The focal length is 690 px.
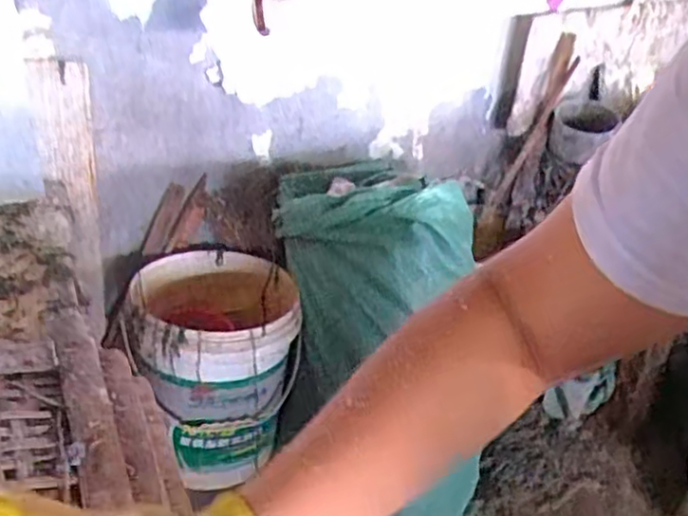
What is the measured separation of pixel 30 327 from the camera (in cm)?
89.2

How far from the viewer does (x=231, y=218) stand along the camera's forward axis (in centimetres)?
139.5

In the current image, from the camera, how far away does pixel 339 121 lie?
1.500 meters

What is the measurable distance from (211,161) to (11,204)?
37.5 cm

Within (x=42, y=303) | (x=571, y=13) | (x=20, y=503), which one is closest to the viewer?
(x=20, y=503)

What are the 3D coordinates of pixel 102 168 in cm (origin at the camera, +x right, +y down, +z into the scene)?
(-44.4, -16.5, 127.0)

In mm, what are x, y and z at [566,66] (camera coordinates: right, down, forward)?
(518, -446, 1615)

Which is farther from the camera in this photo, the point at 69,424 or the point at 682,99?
the point at 69,424

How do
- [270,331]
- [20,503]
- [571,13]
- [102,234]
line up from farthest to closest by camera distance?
1. [571,13]
2. [102,234]
3. [270,331]
4. [20,503]

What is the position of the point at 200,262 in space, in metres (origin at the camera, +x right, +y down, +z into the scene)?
(-0.284, 0.008, 1.369)

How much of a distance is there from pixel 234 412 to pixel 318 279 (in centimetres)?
27.6

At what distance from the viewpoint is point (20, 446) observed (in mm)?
521

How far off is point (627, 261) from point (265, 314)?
1.129 m

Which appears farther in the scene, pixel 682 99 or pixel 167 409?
pixel 167 409

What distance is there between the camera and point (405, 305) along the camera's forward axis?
1.155 metres

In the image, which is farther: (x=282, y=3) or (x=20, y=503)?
(x=282, y=3)

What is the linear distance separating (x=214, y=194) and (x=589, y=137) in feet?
2.621

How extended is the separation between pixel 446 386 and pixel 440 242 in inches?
30.89

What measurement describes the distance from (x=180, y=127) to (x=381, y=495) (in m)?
1.132

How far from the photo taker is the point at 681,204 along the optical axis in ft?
0.845

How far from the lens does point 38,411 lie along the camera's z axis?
22.11 inches

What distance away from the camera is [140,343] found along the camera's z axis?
3.891 ft

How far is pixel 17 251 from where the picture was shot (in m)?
1.038
